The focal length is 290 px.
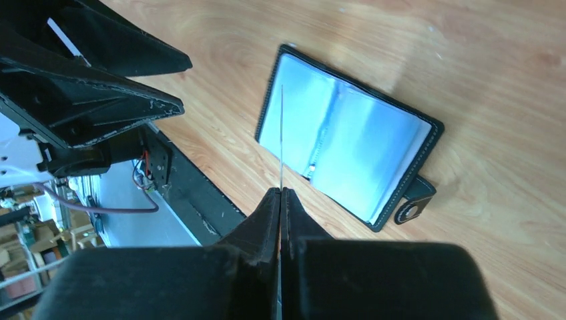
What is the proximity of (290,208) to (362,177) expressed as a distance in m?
0.138

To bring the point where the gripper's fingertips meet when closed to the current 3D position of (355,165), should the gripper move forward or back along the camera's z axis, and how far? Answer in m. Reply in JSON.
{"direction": "forward", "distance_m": 0.083}

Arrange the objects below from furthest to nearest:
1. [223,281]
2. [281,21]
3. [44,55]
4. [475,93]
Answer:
1. [281,21]
2. [475,93]
3. [44,55]
4. [223,281]

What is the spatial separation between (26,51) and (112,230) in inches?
31.71

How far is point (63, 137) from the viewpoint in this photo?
18.4 centimetres

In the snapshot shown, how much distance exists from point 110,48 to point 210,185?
0.231m

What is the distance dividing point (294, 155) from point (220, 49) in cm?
15.3

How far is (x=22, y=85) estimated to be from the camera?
0.520ft

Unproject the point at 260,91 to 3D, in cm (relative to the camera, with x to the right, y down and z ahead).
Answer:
(-2.0, -7.0, 29.6)

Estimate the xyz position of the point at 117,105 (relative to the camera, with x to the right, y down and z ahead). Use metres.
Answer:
(-0.106, -0.034, 0.185)

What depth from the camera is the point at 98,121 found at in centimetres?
19.5

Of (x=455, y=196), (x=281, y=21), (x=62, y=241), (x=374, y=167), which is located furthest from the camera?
(x=62, y=241)

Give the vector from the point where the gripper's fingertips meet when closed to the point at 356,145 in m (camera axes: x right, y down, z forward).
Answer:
(0.066, -0.028, 0.079)

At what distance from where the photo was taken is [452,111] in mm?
183

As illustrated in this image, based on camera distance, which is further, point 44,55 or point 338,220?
point 338,220

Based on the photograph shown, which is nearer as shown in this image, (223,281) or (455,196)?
(223,281)

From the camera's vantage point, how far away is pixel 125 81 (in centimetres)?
17.5

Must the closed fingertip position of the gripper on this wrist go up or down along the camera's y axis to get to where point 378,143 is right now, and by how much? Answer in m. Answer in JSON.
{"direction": "up", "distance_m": 0.029}

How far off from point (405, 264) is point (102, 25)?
0.764 feet

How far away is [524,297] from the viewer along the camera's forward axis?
179 mm

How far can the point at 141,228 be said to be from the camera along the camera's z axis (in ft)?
2.105

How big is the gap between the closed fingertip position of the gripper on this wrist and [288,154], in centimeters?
13.3

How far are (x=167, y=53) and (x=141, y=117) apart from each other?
0.178ft

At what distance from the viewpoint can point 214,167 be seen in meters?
0.388

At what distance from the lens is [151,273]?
0.032 m

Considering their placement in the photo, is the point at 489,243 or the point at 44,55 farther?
the point at 489,243

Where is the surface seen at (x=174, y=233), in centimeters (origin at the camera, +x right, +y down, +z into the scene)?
(-19.2, 13.7, 52.0)
